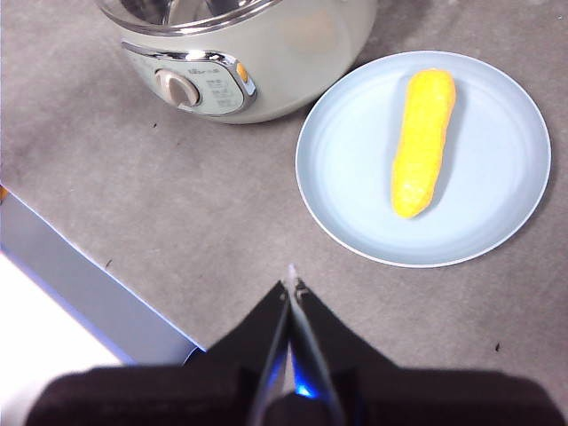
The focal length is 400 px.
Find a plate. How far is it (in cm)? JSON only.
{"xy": [497, 222], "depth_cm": 31.0}
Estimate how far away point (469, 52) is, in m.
0.380
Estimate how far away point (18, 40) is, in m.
0.569
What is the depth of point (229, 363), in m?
0.080
